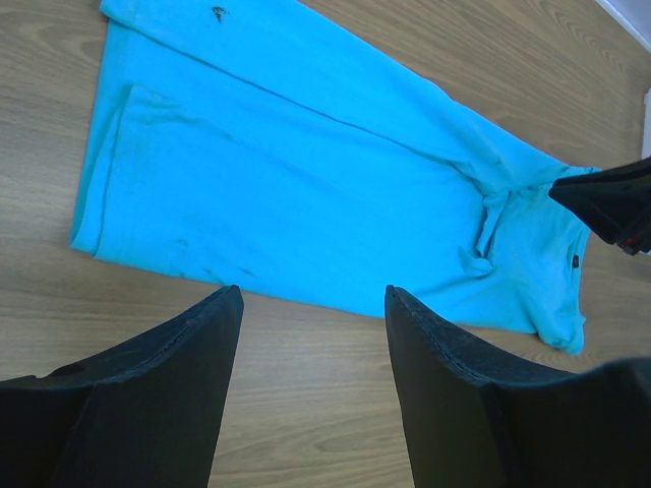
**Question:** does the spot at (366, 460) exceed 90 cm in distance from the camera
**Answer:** no

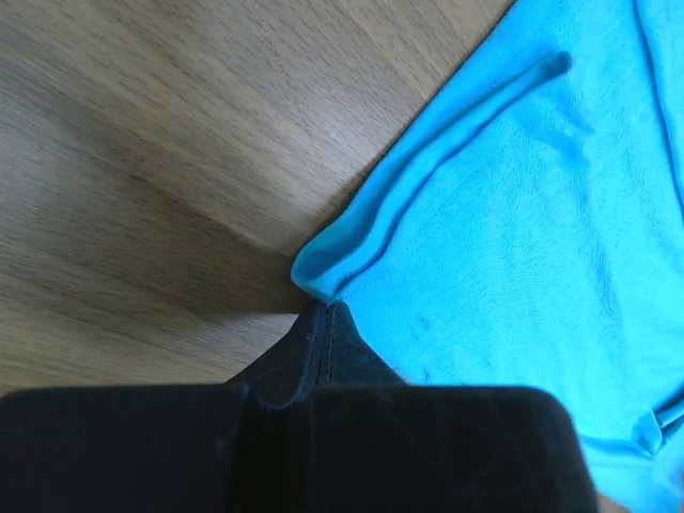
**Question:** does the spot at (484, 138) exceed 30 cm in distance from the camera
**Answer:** no

